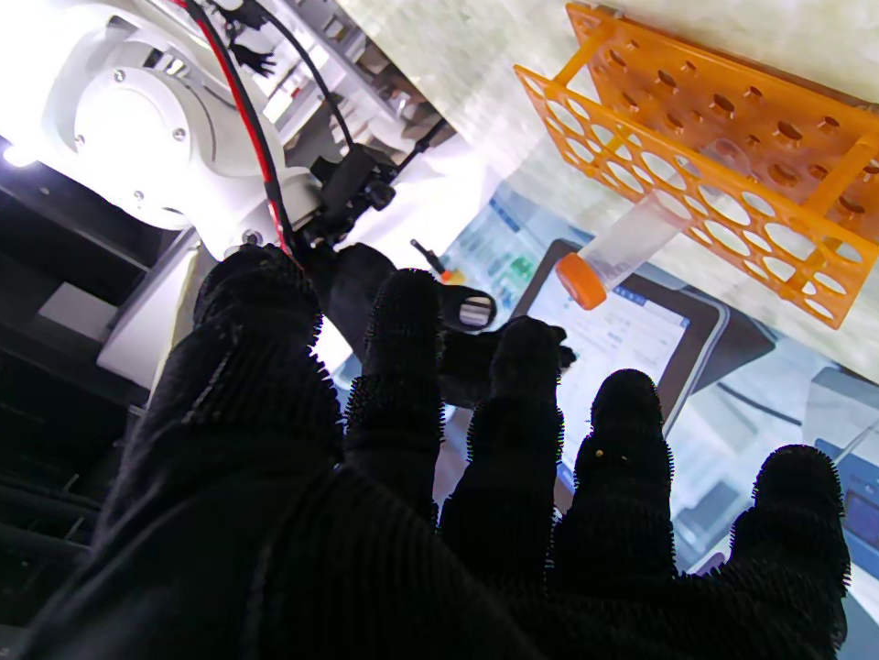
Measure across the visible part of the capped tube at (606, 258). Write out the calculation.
Real span ~ 7.7 cm
Edge pixels: (568, 293), (666, 206)
Span in pixels = sqrt((666 - 568)**2 + (293 - 206)**2) = 131 px
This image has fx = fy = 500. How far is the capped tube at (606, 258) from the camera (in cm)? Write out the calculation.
Distance from the camera = focal length * real span / span in pixels = 500 * 7.7 / 131 = 29.4 cm
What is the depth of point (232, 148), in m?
0.283
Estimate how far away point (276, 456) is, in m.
0.066
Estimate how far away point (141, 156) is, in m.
0.279
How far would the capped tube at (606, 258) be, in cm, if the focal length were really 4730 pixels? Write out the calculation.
Distance from the camera = focal length * real span / span in pixels = 4730 * 7.7 / 131 = 278.0 cm
